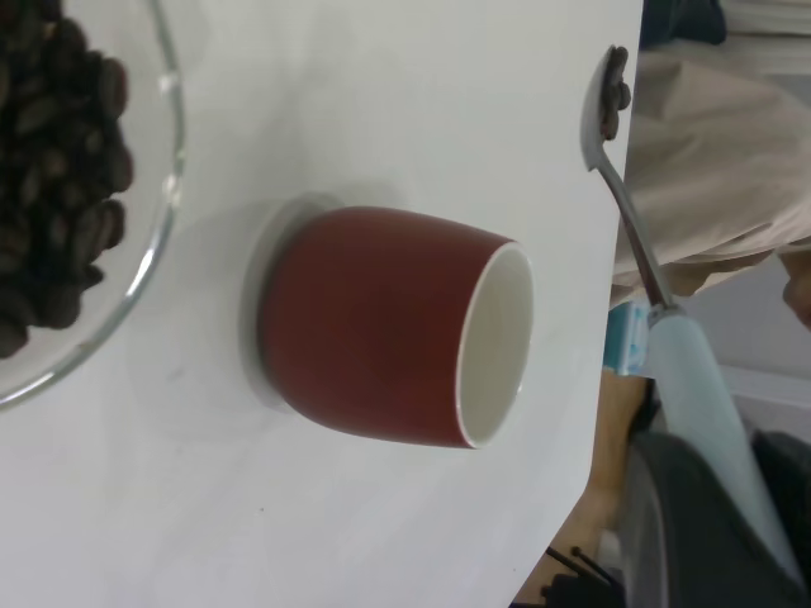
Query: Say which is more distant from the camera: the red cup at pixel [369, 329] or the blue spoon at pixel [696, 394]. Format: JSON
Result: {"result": "red cup"}
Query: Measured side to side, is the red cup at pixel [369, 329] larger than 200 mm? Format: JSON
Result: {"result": false}
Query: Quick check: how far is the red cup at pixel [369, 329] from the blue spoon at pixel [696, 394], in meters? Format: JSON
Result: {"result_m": 0.169}
